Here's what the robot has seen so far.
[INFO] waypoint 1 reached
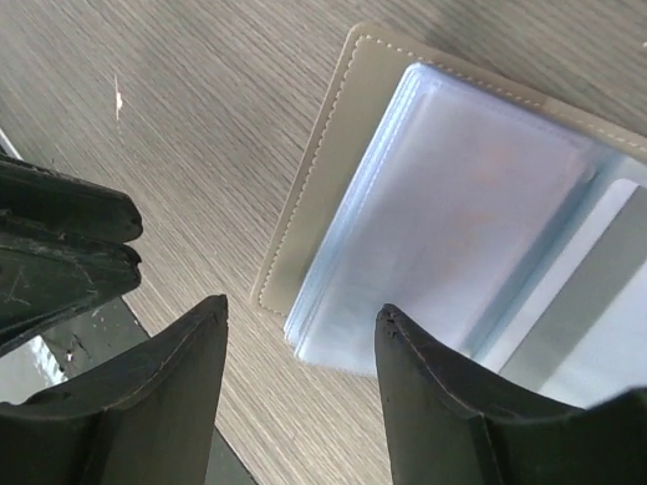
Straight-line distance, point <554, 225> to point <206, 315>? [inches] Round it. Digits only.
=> 4
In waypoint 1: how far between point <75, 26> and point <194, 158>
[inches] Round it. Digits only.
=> 5
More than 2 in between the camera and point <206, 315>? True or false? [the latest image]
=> True.
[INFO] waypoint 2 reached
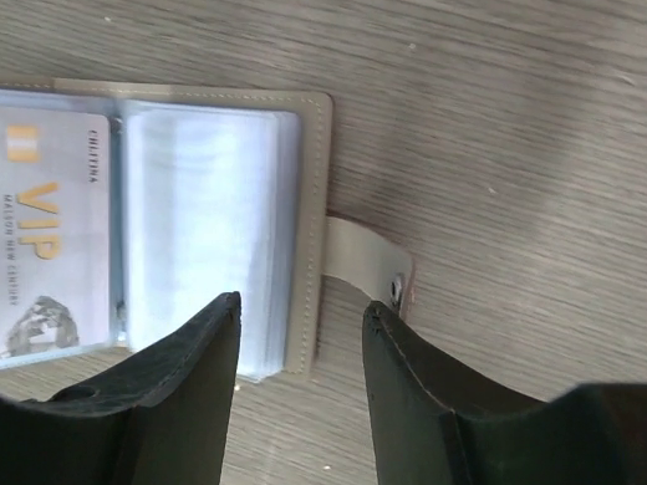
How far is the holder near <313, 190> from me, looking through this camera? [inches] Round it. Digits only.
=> 7
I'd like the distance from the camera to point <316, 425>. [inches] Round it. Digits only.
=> 8
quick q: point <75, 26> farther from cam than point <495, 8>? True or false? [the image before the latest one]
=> True.
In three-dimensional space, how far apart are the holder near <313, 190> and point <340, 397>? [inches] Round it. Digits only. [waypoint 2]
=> 3
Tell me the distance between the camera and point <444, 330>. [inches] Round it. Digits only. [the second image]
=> 7
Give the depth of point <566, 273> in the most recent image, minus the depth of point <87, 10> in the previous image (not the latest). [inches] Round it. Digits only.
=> -4
